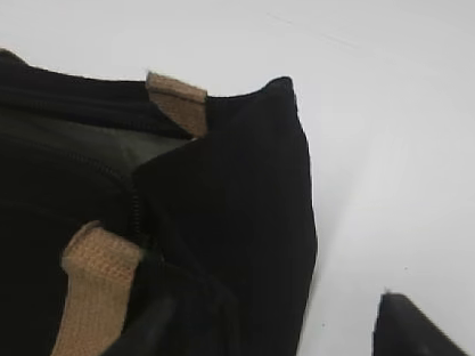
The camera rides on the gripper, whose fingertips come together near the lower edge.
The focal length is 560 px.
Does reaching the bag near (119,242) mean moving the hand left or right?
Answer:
left
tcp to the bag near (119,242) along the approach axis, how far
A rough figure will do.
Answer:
7 centimeters
